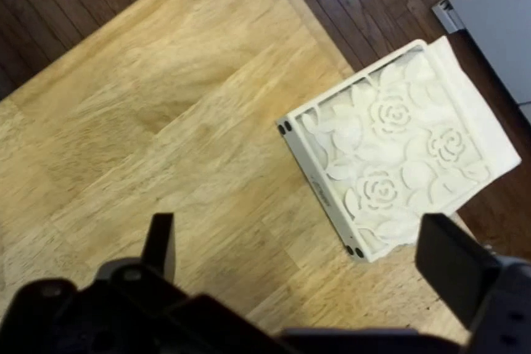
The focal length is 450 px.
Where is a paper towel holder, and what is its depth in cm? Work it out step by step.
Pixel: (386, 153)
Edges: (317, 197), (484, 100)
Span in the image = √((484 − 317)² + (197 − 100)²) = 193 px
Real span ≈ 19.1 cm
Distance = focal length × real span / span in the image = 450 × 19.1 / 193 = 44.5 cm
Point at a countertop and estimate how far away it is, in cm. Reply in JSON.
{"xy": [135, 129], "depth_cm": 42.4}
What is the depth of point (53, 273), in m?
0.415
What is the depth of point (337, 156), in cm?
41.0
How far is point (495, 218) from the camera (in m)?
1.527
